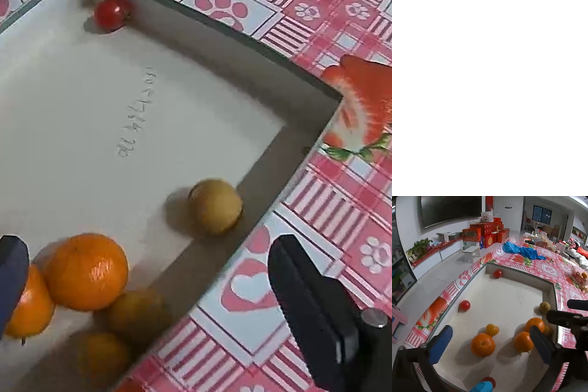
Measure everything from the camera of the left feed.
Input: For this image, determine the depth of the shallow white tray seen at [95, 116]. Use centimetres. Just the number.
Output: 23.2
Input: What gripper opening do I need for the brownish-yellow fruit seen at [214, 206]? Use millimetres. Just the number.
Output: 27
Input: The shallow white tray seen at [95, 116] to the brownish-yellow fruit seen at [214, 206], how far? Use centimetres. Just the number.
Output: 9.8
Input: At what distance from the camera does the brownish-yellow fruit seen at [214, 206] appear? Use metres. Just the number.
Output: 0.171
